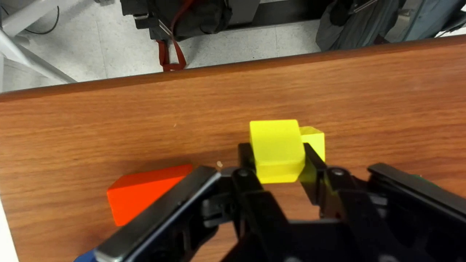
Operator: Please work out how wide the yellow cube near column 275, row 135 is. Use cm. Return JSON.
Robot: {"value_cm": 3}
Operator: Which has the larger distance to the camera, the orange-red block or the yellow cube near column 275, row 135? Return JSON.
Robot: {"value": "orange-red block"}
